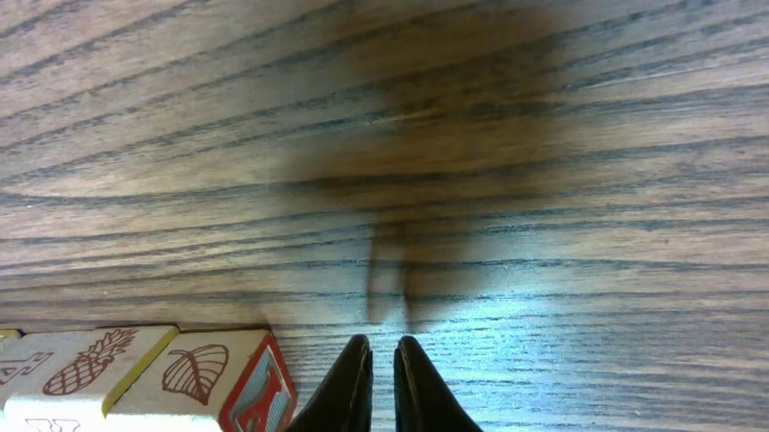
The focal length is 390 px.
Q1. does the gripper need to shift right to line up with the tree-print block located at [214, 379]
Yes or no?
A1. No.

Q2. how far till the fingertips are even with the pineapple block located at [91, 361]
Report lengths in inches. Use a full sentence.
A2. For the fingertips to be even with the pineapple block located at [91, 361], the arm must advance 0.3 inches.

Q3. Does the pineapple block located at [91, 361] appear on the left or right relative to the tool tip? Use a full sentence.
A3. With the gripper as reference, the pineapple block located at [91, 361] sits to the left.

